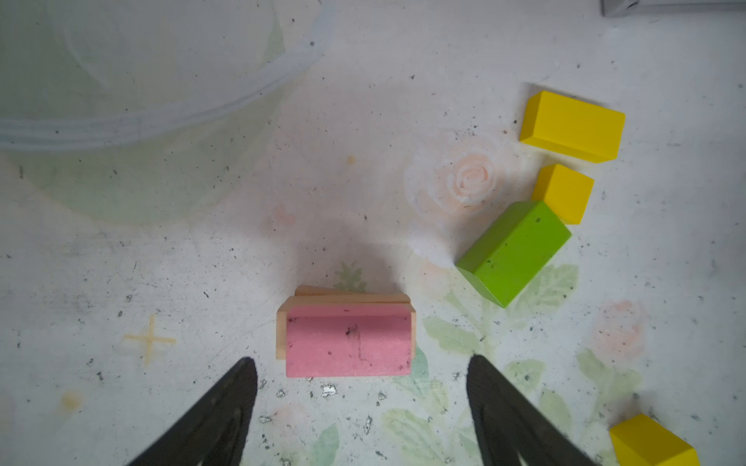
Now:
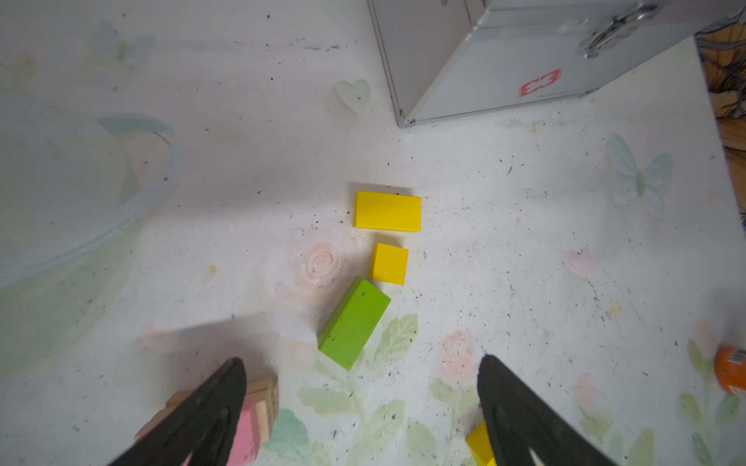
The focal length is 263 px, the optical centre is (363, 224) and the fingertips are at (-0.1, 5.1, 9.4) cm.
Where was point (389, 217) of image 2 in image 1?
[579, 133]
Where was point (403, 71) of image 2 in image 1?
out of view
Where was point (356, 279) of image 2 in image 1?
[516, 205]
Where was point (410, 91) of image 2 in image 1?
out of view
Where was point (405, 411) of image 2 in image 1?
[542, 376]
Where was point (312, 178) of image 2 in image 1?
[478, 70]
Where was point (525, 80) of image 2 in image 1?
out of view
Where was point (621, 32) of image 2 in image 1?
out of view
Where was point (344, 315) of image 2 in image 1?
[509, 240]
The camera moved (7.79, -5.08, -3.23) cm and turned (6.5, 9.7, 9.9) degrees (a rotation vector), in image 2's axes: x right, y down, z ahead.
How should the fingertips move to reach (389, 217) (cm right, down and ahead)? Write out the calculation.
Same point in image 1: (579, 133)
Lens distortion: small
Without the rotation = (579, 133) rotated by (-6.5, -9.7, -9.9) degrees = (494, 146)
Parallax in x = 494 - 389 = 105 px
Pixels from centre = 494 - 363 = 131 px
Depth = (focal length * move right - pixels from centre * move ahead) / parallax = (263 * 7.79 - 131 * (-3.23)) / 105 = (2048.77 - (-423.13)) / 105 = 2471.9 / 105 = 23.5 cm
Right of the camera = (x - centre x) * depth / focal length = (389 - 363) * 23.5 / 263 = 2.3 cm
Down from the camera = (y - centre y) * depth / focal length = (217 - 224) * 23.5 / 263 = -0.6 cm
Offset = (right, down, depth) - fingertips = (2.3, -0.6, 23.5) - (-0.1, 5.1, 9.4) = (2.4, -5.7, 14.1) cm
Between the fingers? no
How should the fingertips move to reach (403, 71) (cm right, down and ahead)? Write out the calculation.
Same point in image 1: out of view, so can't triangulate
Estimated depth: about 23.2 cm
Right of the camera: about 3.5 cm
Down from the camera: about -12.6 cm
Offset = (right, down, depth) - fingertips = (3.5, -12.6, 23.2) - (-0.1, 5.1, 9.4) = (3.6, -17.7, 13.8) cm
Between the fingers? no
